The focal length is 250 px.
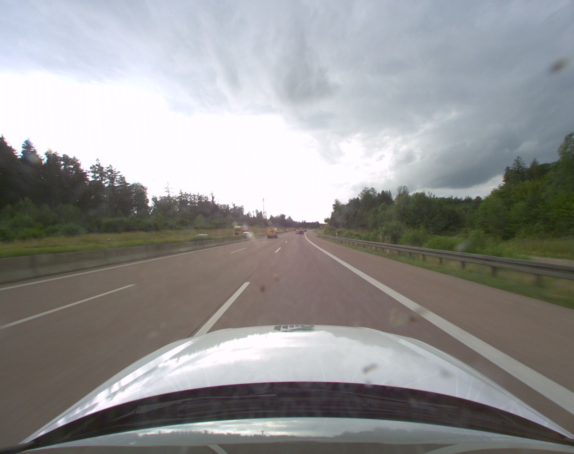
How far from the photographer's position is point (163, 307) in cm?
516

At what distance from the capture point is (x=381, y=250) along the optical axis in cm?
1684

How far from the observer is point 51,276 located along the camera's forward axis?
9432 mm

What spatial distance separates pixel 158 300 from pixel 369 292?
4.96 metres

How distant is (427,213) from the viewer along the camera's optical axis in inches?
2526

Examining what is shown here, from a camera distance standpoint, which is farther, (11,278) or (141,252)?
(141,252)

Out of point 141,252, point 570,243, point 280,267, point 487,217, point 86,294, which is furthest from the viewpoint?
point 487,217

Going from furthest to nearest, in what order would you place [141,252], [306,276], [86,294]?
[141,252], [306,276], [86,294]

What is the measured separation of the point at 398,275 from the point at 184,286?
22.4 feet

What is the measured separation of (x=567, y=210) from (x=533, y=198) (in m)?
4.35

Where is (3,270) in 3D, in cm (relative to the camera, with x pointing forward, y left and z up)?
(846, 947, -142)

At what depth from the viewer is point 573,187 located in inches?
1368

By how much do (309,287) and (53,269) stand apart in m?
10.4

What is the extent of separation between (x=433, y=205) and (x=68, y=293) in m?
70.5

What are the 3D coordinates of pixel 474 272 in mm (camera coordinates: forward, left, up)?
(7813, -5987, -1431)

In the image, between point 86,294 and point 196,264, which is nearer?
point 86,294

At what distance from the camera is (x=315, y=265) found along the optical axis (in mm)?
11191

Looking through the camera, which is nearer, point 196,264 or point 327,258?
point 196,264

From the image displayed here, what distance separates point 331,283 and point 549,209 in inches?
1625

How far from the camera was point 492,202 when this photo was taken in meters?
38.2

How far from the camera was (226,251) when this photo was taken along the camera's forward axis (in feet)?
68.1

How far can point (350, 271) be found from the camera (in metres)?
9.30

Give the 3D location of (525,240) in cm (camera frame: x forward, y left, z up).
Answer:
(3340, -3256, -190)
